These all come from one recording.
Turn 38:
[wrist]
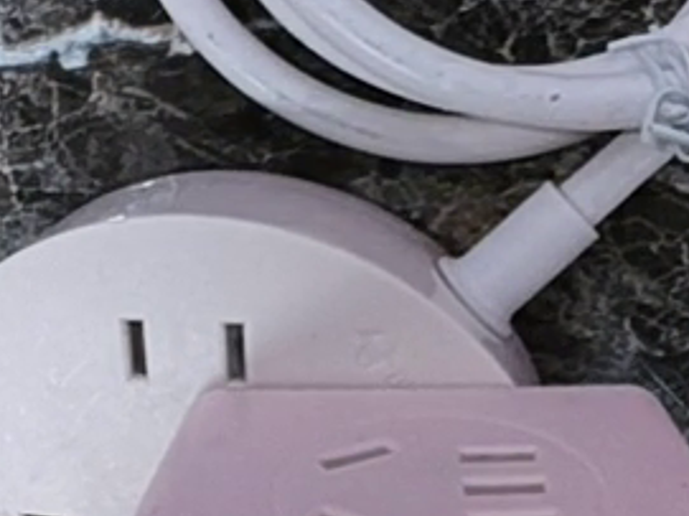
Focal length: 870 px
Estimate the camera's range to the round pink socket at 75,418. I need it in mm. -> 108 millimetres
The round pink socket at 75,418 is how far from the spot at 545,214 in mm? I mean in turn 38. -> 66 millimetres
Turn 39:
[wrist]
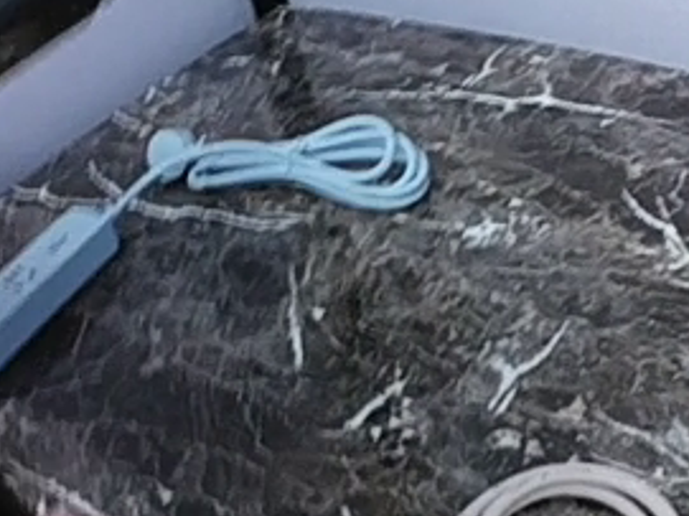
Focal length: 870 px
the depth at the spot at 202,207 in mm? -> 611 millimetres
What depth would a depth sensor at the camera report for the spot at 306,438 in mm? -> 427 millimetres
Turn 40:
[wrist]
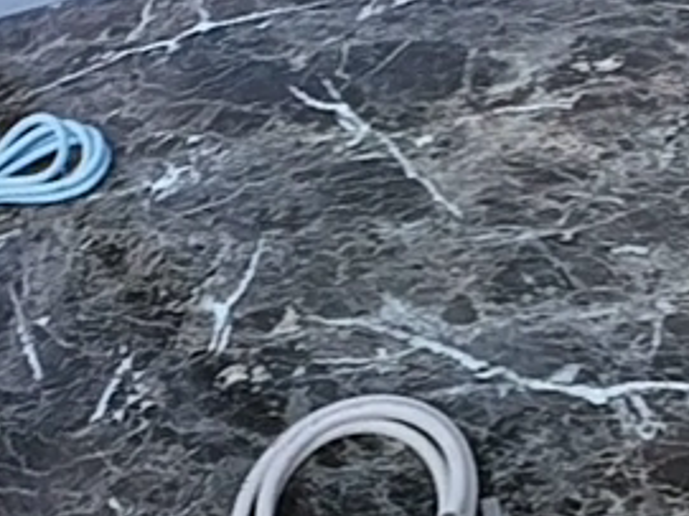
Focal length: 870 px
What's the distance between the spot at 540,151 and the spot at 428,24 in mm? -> 145 millimetres
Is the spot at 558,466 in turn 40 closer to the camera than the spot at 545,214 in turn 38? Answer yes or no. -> no
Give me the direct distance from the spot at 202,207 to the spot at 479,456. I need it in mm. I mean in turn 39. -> 299 millimetres
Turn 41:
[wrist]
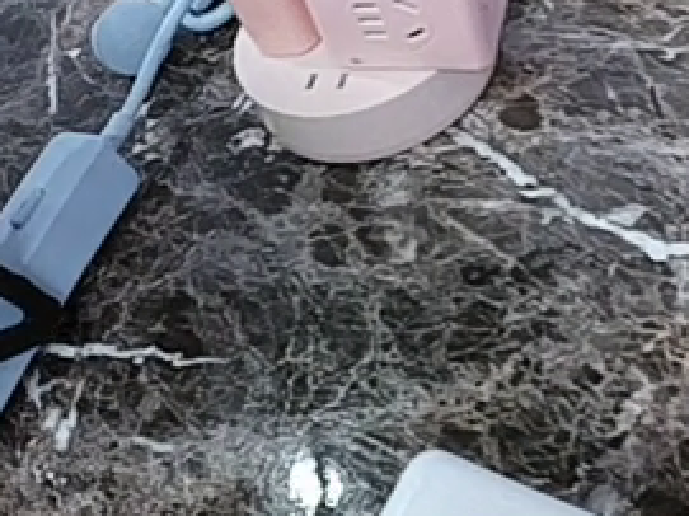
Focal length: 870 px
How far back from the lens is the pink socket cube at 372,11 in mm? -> 279 millimetres
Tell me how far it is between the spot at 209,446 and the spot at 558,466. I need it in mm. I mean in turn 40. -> 158 millimetres
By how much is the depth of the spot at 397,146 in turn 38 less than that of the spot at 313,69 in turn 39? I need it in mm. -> 629 millimetres
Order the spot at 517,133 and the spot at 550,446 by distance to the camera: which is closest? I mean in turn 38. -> the spot at 550,446
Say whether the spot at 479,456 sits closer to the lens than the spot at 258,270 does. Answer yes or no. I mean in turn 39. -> yes
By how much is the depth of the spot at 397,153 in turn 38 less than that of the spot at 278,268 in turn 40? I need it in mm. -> 320 millimetres
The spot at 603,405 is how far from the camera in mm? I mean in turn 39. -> 402 millimetres
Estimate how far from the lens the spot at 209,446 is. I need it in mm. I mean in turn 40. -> 387 millimetres
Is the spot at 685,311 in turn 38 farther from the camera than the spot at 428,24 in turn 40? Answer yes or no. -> no
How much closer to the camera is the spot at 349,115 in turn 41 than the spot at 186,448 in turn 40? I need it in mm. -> 89 millimetres
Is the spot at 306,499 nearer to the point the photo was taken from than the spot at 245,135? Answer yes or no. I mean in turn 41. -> yes
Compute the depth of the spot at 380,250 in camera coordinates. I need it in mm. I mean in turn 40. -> 424 millimetres
